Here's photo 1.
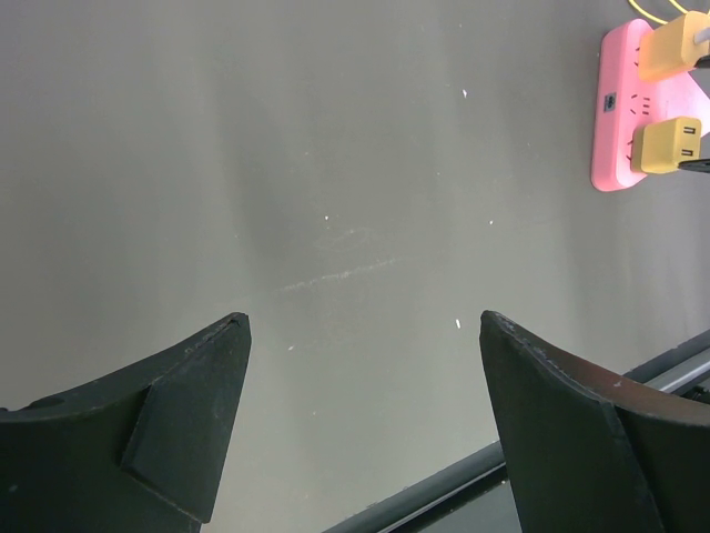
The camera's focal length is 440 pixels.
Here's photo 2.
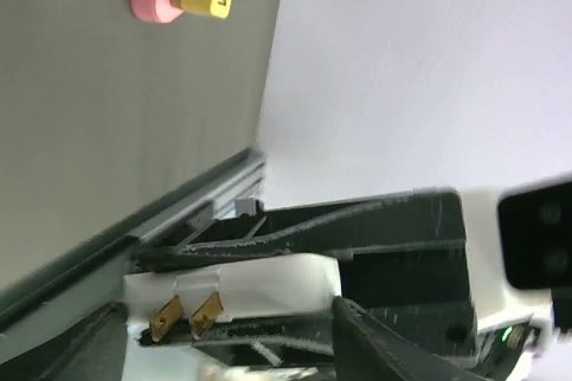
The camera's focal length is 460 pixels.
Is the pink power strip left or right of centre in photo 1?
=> right
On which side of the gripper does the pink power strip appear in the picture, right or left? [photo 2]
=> left
